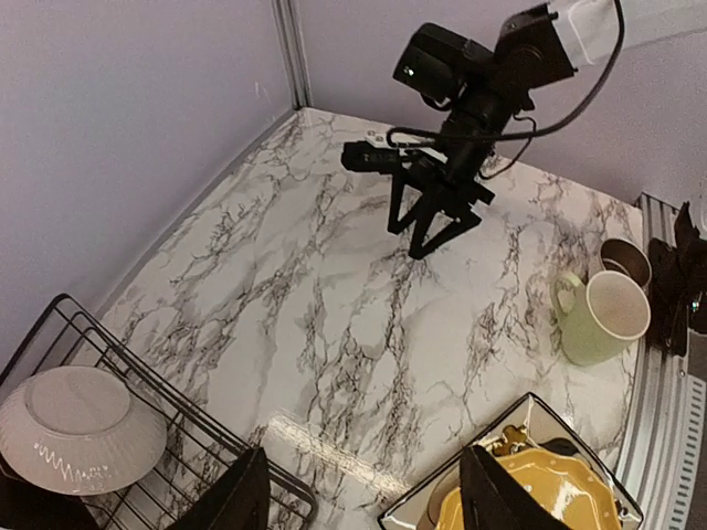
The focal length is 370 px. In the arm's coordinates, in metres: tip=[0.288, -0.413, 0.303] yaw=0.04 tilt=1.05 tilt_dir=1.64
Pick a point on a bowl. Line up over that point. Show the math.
Bowl: pixel (80, 435)
Where the gripper would land: (383, 497)
Gap right in the picture ≈ -0.276 m
Gap up in the picture ≈ 0.019 m
Picture right, in the arm's axes = (cos(yaw), sin(yaw)) = (cos(0.04), sin(0.04)) = (0.999, 0.040)
Picture up, in the arm's axes = (-sin(yaw), cos(yaw)) = (-0.040, 0.999)
Move = gap right × picture right + gap up × picture up = -0.276 × (0.999, 0.040) + 0.019 × (-0.040, 0.999) = (-0.276, 0.008) m
Goal = tip + move = (0.288, -0.413) + (-0.276, 0.008) = (0.012, -0.405) m
Length of the move = √((-0.276)² + 0.008²) = 0.276 m
Lined up before moving (within 0.02 m)? 0.276 ≥ 0.02, so no
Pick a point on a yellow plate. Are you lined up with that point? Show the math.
Yellow plate: pixel (560, 483)
Where the gripper would land: (383, 497)
Gap right in the picture ≈ 0.178 m
Gap up in the picture ≈ -0.008 m (as if seen from straight overhead; perspective puts the point's pixel above the landing spot)
Picture right, in the arm's axes = (cos(yaw), sin(yaw)) = (cos(0.04), sin(0.04)) = (0.999, 0.040)
Picture up, in the arm's axes = (-sin(yaw), cos(yaw)) = (-0.040, 0.999)
Move = gap right × picture right + gap up × picture up = 0.178 × (0.999, 0.040) + (-0.008) × (-0.040, 0.999) = (0.178, -0.001) m
Goal = tip + move = (0.288, -0.413) + (0.178, -0.001) = (0.466, -0.414) m
Length of the move = √(0.178² + (-0.001)²) = 0.178 m
Lined up (within 0.02 m)? 0.178 ≥ 0.02, so no
